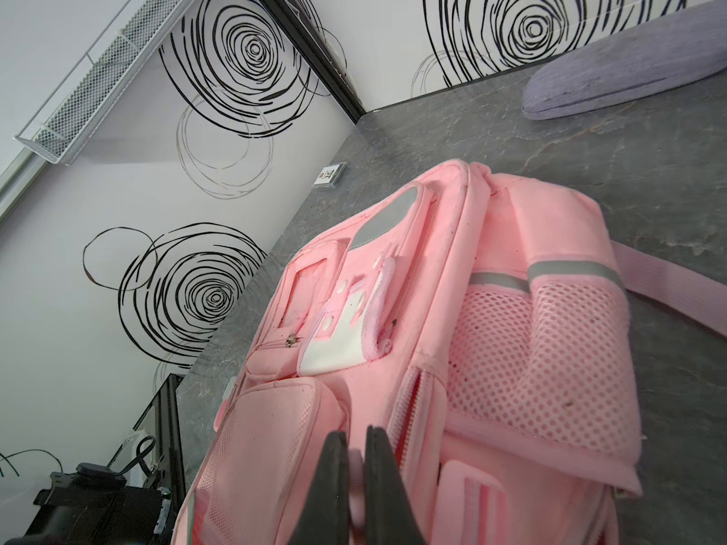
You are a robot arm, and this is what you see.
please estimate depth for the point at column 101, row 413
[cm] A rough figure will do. 62 centimeters
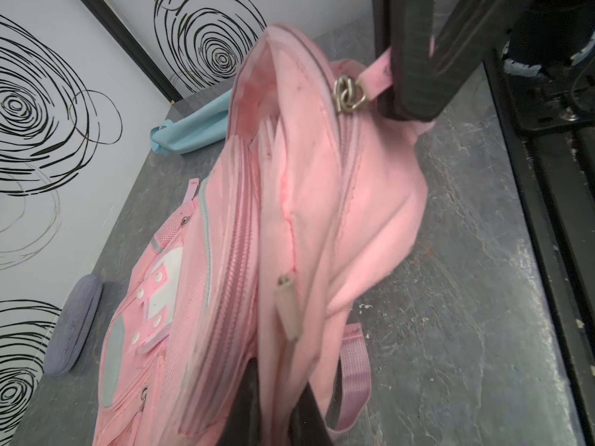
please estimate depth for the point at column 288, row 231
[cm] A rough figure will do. 8 centimeters
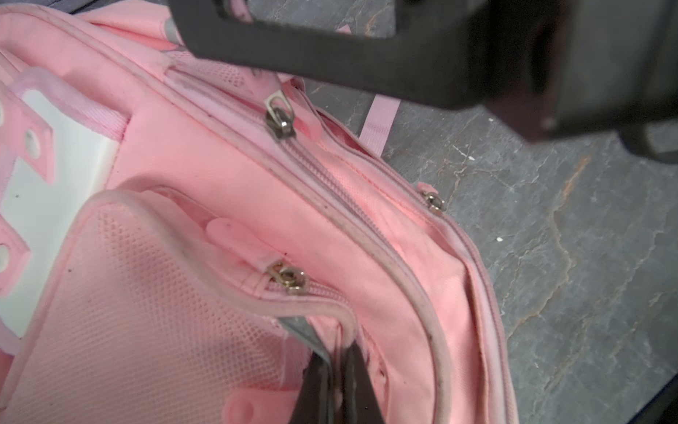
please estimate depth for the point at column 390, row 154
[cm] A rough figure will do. 25 centimeters
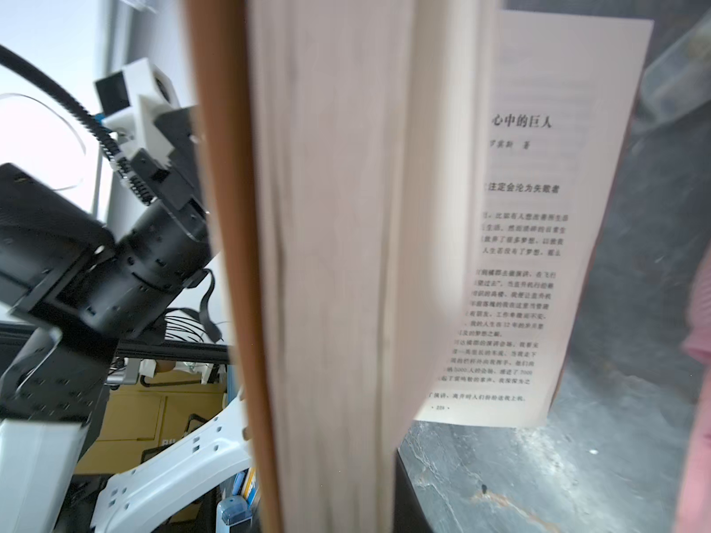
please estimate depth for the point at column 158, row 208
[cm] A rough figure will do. 20 centimeters
